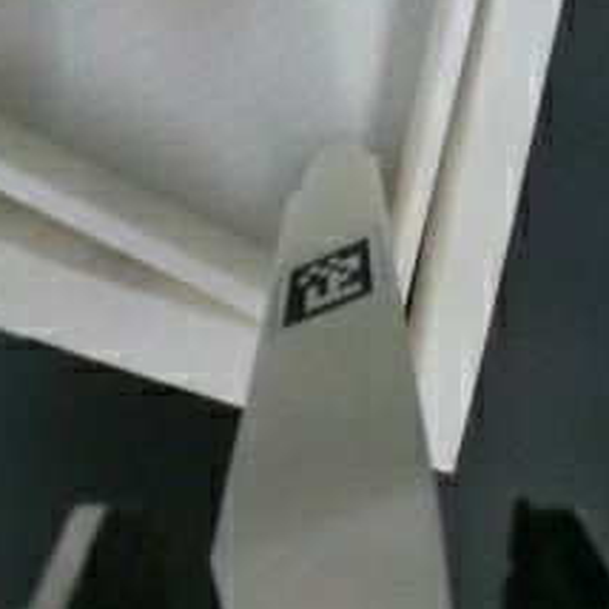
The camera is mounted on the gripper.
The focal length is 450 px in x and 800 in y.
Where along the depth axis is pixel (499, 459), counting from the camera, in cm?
Somewhere near 21.4 cm.
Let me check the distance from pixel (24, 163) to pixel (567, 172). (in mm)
I'd say 212 mm.
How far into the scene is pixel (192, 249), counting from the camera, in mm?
Close to 173 mm.
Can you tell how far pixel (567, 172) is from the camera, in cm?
18.3 cm or so.
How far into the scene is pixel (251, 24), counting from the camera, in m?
I'd say 0.173 m.
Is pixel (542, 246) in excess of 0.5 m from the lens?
nope
